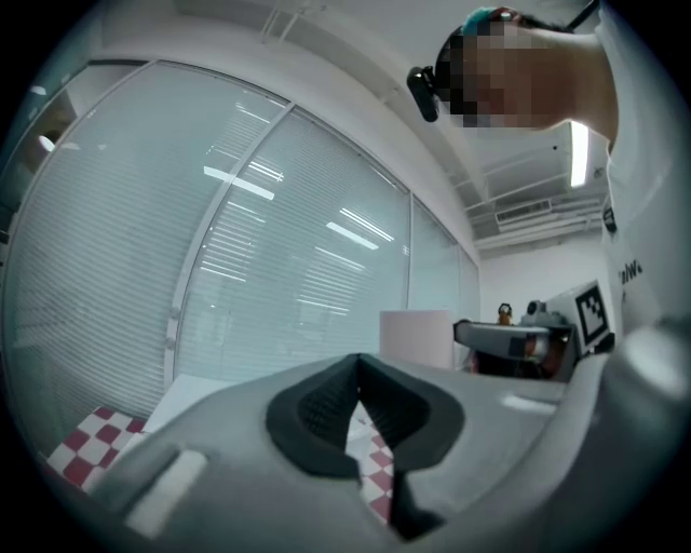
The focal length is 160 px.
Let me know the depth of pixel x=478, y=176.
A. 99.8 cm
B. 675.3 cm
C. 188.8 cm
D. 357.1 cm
C
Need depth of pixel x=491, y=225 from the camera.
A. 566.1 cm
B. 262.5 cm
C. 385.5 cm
B
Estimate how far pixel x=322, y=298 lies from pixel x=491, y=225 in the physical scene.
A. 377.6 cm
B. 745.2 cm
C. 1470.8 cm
A
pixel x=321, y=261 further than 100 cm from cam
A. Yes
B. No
B
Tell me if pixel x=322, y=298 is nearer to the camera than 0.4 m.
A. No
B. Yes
A
